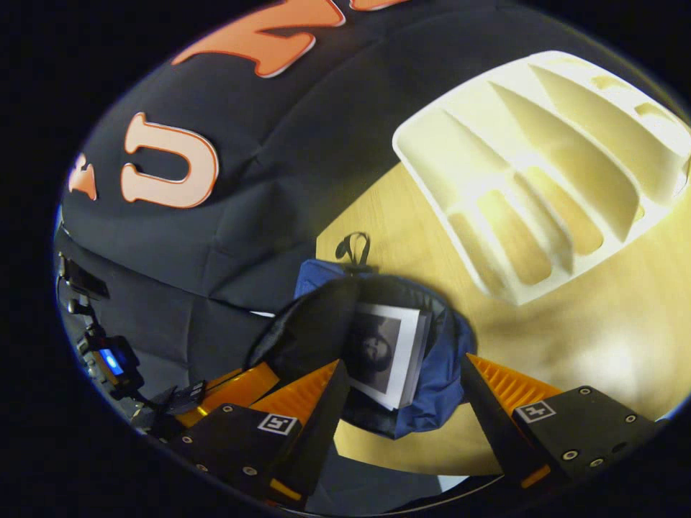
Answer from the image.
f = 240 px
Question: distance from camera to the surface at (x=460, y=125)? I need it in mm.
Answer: It's about 230 millimeters away.

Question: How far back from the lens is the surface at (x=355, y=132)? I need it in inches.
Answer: Depth: 16.6 inches.

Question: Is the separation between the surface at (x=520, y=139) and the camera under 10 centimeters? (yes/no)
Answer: No.

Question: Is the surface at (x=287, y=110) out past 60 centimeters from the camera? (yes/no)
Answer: No.

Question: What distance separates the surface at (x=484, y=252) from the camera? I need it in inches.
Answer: It's roughly 11.3 inches from the lens.

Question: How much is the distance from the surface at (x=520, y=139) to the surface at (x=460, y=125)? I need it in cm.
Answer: roughly 11.2 centimeters

